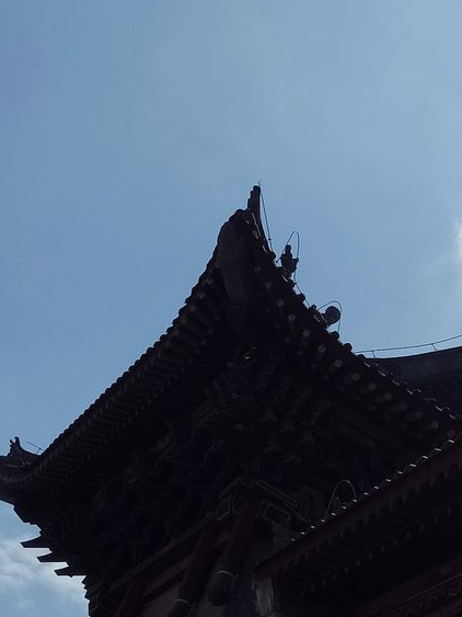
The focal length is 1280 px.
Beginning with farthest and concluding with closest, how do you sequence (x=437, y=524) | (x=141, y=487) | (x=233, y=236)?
(x=141, y=487) → (x=233, y=236) → (x=437, y=524)

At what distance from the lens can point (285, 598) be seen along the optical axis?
1220 centimetres

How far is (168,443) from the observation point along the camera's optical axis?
1768 centimetres

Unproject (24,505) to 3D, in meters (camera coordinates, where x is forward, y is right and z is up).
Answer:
(21.12, -3.27, -3.12)

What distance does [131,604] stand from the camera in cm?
1790

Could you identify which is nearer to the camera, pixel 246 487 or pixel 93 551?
pixel 246 487

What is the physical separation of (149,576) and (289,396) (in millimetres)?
3787

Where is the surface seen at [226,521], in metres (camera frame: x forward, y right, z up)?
(16.25, -0.05, -2.61)

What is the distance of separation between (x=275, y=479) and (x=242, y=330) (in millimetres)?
1882

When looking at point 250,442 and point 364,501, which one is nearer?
point 364,501

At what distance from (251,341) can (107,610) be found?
16.9 feet

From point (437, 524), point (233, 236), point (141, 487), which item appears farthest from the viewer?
point (141, 487)

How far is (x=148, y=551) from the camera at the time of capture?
1830 cm

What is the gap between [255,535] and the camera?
15839 millimetres

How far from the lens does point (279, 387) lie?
1596cm

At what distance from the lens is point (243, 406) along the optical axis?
52.1 ft

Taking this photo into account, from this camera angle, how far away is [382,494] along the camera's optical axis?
36.3ft

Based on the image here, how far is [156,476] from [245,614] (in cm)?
321

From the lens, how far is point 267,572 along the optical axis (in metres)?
12.3

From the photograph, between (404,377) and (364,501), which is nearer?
(364,501)

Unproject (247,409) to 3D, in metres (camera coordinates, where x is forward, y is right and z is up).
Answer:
(15.88, 0.21, -1.22)

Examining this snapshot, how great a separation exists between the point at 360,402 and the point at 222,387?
1.73 metres

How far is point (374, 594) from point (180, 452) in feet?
18.9
